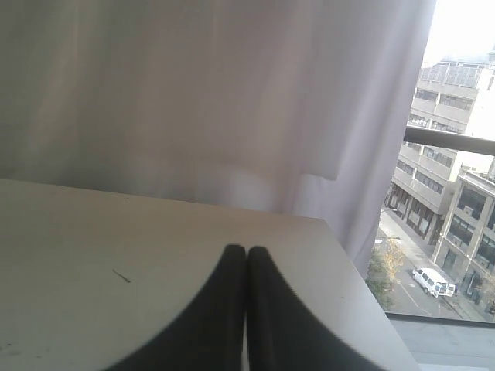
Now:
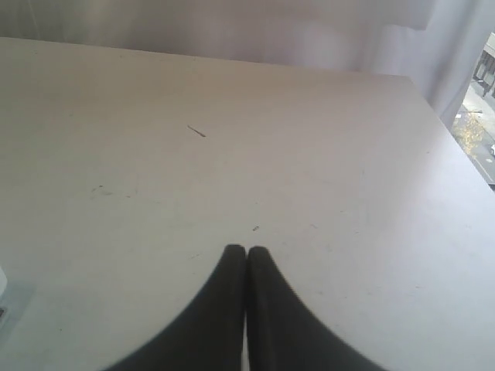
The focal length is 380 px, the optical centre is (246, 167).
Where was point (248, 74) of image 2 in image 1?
[180, 214]
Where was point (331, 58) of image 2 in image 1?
[257, 200]
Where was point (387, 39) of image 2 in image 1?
[304, 186]
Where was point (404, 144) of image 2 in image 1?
[322, 290]
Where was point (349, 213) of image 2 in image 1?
hidden
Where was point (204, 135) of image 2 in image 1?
[129, 280]
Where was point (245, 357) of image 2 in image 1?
on the gripper
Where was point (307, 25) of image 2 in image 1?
[235, 171]
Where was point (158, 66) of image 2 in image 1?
[89, 203]
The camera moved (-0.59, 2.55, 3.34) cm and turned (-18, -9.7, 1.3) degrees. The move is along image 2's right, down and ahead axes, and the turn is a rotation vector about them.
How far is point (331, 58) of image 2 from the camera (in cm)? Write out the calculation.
Same point in image 1: (257, 200)
Lens distortion: small
Without the rotation = (257, 200) rotated by (18, 9.7, -1.3) degrees = (323, 77)
Parallax in y = 77 - 58 = 19 px
Pixels from centre = 77 - 167 = -90 px
Depth = (focal length · move down - pixels from centre · move ahead) / parallax = (380 · 2.55 - (-90) · 3.34) / 19 = (969 - (-300.6)) / 19 = 1269.6 / 19 = 66.8 cm
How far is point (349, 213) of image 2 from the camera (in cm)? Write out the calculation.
Same point in image 1: hidden, so can't triangulate
Estimated depth ≈ 35.9 cm
